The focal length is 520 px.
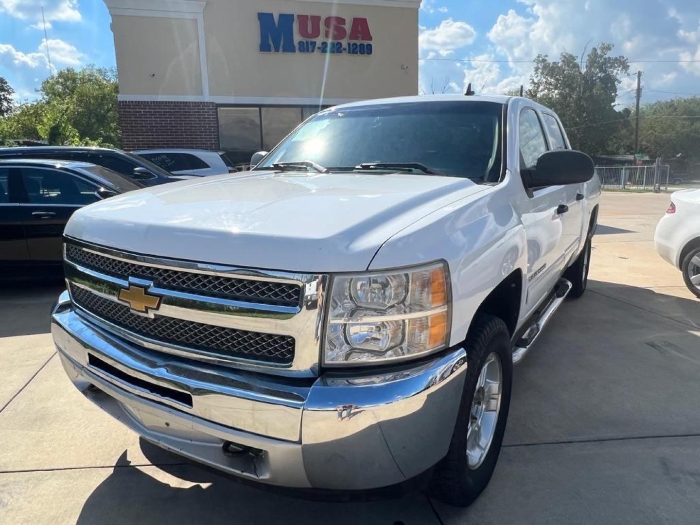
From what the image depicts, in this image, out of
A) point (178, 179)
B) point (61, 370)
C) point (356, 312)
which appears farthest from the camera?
point (178, 179)

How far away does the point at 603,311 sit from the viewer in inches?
210

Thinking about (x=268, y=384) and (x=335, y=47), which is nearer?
(x=268, y=384)

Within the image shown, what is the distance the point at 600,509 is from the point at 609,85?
6639 cm

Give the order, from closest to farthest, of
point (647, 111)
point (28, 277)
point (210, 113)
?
point (28, 277), point (210, 113), point (647, 111)

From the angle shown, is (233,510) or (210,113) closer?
(233,510)

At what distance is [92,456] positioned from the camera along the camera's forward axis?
9.39 ft

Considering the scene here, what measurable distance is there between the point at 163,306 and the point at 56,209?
16.5ft

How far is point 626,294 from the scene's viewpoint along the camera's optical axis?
237 inches

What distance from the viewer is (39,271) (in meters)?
6.08

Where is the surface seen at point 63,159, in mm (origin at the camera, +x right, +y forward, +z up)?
(-4212, 7609, 1521)

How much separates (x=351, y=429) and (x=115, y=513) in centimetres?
146

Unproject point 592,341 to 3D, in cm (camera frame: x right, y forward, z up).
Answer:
(210, 448, -69)

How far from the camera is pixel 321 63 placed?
45.1 ft

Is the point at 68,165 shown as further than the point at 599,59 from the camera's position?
No

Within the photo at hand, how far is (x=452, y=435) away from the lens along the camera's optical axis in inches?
76.7

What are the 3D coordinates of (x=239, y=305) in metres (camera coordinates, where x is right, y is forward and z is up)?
(-0.38, 1.80, -0.15)

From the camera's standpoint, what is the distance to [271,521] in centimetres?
233

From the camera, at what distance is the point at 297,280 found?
5.61 feet

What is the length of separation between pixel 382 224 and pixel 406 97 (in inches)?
84.6

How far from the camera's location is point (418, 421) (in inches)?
69.4

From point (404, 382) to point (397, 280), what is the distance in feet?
1.12

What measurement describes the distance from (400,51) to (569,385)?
12.5 m
